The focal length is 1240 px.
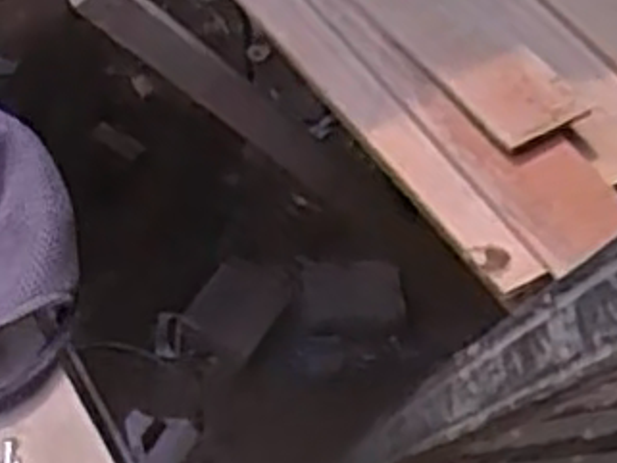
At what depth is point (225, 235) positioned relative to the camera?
243.2 cm

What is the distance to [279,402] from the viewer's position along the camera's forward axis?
227.1 cm

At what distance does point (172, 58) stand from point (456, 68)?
421mm

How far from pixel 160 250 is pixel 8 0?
1.119 metres

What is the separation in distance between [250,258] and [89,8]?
1127 millimetres

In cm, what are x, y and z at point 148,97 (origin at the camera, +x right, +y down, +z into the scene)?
(-32.6, -27.6, 251.8)

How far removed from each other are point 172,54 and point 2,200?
77.6 cm

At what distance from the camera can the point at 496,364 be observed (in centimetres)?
105.1

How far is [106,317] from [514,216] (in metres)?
1.394

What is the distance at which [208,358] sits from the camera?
2.349 metres

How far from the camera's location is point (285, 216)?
2439 millimetres

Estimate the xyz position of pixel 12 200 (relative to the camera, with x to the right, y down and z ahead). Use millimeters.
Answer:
(-164, -17, 674)

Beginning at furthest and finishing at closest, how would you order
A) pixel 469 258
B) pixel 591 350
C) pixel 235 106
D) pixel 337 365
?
pixel 337 365, pixel 235 106, pixel 469 258, pixel 591 350

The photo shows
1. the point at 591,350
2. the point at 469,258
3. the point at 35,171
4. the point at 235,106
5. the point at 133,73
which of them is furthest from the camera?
the point at 133,73

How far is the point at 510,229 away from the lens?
3.480ft

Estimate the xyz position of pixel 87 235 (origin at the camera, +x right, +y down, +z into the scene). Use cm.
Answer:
(-43.5, 0.8, 241.4)

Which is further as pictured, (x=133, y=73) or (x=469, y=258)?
(x=133, y=73)

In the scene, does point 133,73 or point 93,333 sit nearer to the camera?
point 93,333

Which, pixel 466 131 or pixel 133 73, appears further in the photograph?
pixel 133 73

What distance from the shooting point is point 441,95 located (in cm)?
112.2

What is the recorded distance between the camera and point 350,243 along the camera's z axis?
2399 millimetres

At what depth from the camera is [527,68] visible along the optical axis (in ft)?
3.779

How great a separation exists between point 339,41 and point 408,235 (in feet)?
3.966
